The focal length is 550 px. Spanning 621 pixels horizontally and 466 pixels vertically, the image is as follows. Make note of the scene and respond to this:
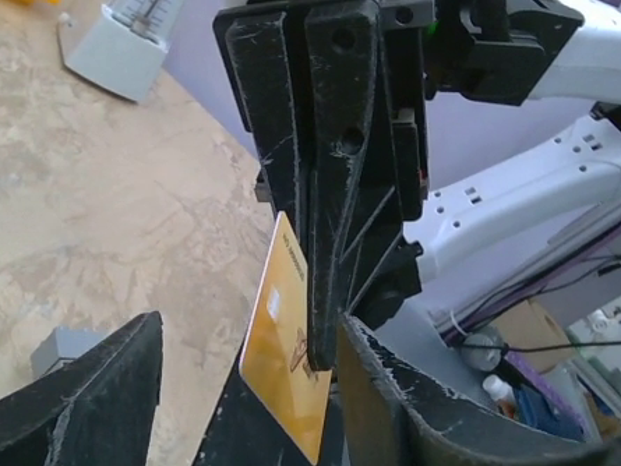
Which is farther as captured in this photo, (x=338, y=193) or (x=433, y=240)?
(x=433, y=240)

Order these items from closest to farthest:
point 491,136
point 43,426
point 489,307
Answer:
point 43,426 < point 491,136 < point 489,307

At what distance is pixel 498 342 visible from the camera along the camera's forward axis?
0.830m

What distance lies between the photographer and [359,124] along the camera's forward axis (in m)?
0.186

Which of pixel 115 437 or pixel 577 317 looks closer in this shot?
pixel 115 437

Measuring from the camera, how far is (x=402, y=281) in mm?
452

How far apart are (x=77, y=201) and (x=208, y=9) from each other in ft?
1.206

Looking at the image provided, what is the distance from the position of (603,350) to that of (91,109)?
134.9 centimetres

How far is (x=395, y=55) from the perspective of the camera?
0.673ft

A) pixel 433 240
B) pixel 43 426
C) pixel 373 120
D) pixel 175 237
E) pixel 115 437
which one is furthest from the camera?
pixel 175 237

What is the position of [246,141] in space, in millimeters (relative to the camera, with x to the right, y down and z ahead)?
(-89, -126, 750)

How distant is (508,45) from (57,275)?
0.315 metres

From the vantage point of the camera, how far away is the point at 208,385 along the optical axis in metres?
0.414

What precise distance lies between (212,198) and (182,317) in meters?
0.190

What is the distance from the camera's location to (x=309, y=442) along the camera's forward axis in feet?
0.616

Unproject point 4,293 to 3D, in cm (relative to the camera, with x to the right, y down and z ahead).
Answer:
(-19.3, 3.8, 32.9)

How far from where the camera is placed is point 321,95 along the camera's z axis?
0.607 ft

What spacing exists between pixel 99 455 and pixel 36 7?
2.013 ft

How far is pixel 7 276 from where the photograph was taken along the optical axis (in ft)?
1.110

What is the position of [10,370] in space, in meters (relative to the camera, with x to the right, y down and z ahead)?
(-0.173, 0.079, 0.301)

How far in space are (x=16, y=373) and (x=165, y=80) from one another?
482 mm

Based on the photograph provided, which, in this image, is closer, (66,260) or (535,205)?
(66,260)

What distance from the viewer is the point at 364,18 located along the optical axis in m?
0.171
